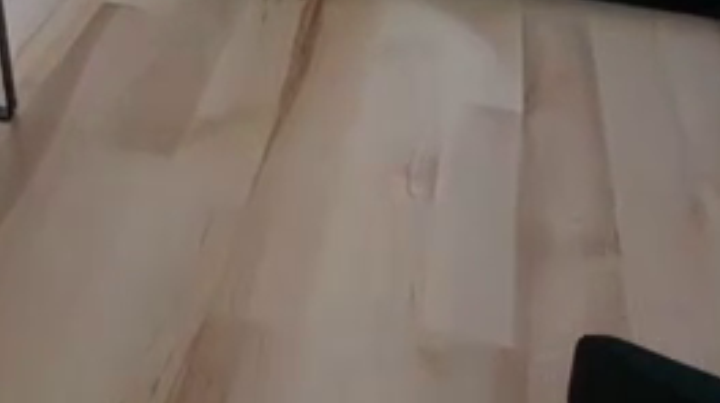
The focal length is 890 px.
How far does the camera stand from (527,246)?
45.7 cm

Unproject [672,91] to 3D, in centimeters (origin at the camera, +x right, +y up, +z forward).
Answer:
(18.8, 6.8, 59.1)

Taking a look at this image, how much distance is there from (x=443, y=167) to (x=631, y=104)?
0.478 ft

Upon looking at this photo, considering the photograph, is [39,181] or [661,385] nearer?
[661,385]

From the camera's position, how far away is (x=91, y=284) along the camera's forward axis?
38.8 cm

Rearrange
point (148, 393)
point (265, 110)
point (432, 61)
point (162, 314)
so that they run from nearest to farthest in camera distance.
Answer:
point (148, 393)
point (162, 314)
point (265, 110)
point (432, 61)

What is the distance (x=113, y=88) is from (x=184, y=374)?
0.217 m

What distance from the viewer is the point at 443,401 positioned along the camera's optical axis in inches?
14.70

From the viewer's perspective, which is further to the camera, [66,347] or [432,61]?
[432,61]

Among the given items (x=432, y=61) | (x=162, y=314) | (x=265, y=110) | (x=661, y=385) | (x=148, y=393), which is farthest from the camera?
(x=432, y=61)

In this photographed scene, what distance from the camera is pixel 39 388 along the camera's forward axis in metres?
0.340

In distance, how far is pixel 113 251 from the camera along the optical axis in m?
0.406

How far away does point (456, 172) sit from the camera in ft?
1.620

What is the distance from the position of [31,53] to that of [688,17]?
456 millimetres

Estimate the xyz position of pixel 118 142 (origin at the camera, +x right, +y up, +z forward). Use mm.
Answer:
(-133, 32, 471)

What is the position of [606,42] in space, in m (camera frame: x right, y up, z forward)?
(0.160, 0.106, 0.631)

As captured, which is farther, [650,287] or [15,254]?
[650,287]

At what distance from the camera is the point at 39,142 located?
1.511ft

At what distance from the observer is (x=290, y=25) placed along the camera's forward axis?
1.944 feet

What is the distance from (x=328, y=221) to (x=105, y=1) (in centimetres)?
25.5

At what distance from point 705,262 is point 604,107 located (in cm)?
13.2

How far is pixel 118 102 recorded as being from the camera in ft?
1.641

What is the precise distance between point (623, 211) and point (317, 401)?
0.698 ft
